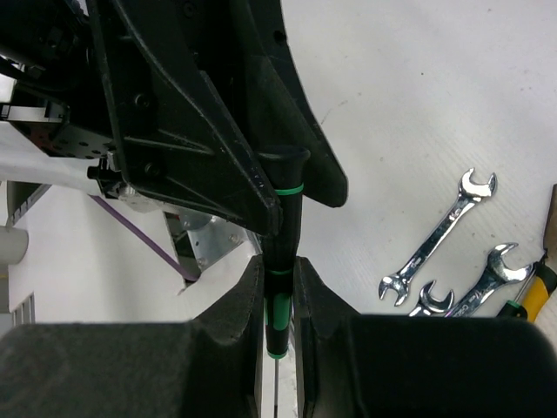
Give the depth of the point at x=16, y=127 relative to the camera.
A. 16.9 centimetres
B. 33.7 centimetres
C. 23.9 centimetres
C
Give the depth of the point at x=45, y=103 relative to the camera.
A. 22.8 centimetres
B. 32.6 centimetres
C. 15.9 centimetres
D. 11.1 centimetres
A
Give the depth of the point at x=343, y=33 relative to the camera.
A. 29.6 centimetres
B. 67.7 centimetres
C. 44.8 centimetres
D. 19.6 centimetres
C
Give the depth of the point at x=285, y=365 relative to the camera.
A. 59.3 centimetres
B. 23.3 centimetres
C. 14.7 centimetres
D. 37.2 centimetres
D
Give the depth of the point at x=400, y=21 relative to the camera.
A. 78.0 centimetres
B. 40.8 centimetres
B
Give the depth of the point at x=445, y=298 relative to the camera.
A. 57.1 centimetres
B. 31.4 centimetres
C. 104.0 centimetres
B
